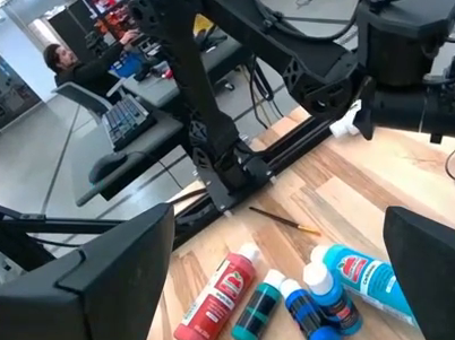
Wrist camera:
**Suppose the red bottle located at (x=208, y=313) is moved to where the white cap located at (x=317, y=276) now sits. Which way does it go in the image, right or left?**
right

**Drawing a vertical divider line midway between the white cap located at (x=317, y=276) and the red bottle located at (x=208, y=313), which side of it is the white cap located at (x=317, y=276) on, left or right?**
right

